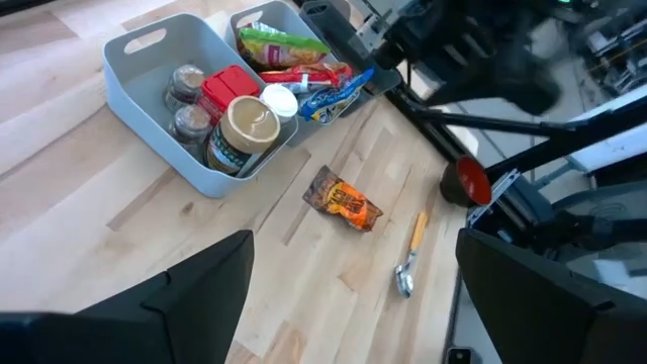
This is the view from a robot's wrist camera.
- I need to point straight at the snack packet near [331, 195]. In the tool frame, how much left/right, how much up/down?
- 0.4 cm left, then 13.5 cm down.
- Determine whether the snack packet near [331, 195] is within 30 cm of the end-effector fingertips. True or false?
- False.
